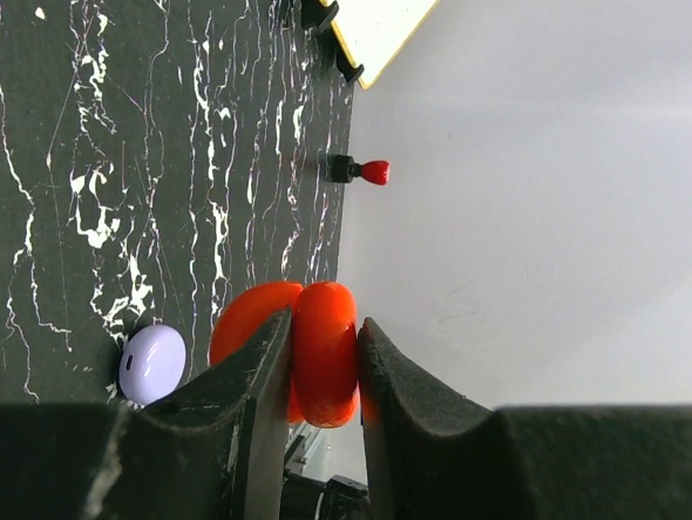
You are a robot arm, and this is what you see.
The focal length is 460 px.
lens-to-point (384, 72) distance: 737 mm.
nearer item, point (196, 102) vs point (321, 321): Point (321, 321).
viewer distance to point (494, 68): 702 mm.
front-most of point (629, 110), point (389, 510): Point (389, 510).
